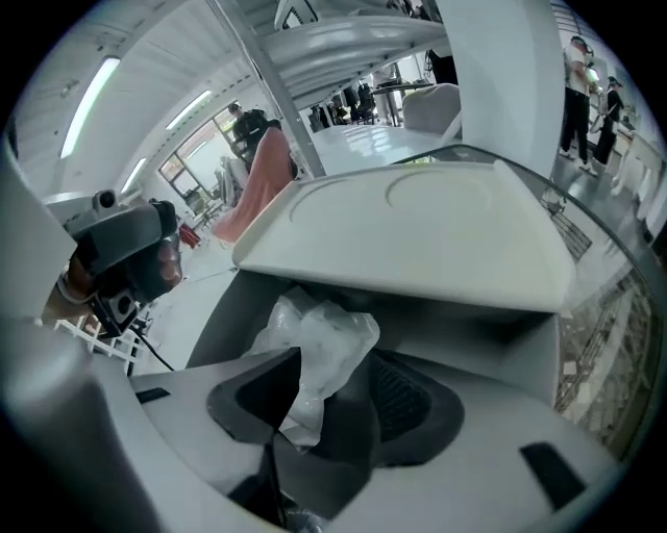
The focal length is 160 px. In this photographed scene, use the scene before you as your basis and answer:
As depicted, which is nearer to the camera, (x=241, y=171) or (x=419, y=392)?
(x=419, y=392)

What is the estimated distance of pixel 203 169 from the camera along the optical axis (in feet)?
10.172

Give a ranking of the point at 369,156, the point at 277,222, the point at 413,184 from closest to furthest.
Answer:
the point at 413,184, the point at 277,222, the point at 369,156

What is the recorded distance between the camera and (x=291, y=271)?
11.0 centimetres

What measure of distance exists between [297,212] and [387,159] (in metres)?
0.469

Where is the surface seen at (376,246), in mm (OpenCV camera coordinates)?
(27, -14, 95)

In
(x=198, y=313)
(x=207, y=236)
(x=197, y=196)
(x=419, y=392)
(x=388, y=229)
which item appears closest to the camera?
(x=419, y=392)

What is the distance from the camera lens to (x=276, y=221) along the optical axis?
0.542ft

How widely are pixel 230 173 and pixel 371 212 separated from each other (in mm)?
1069

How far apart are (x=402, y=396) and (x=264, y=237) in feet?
0.561

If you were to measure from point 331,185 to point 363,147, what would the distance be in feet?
2.140

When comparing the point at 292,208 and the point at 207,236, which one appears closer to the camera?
the point at 292,208

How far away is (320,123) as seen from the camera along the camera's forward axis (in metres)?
2.734

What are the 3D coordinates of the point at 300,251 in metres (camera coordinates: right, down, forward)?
(-0.025, -0.013, 0.118)

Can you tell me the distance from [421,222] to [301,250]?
8.7 centimetres

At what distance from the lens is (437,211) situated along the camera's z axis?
94 millimetres

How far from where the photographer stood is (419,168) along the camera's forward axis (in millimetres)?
132

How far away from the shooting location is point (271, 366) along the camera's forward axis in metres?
0.072

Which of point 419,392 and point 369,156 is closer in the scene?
point 419,392

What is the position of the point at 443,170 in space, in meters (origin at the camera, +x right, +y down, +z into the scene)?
(0.106, -0.095, 0.119)

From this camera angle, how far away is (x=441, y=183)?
0.110 meters

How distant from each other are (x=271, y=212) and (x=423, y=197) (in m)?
0.158

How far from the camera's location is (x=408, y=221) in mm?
98
